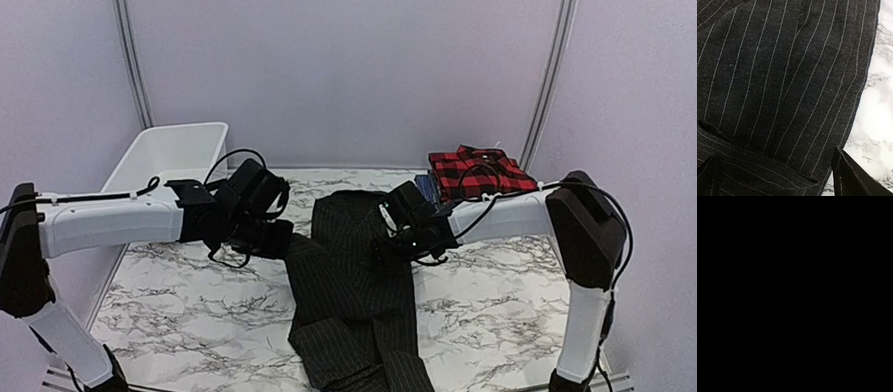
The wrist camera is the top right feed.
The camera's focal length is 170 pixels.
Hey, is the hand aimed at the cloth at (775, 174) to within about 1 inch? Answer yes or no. yes
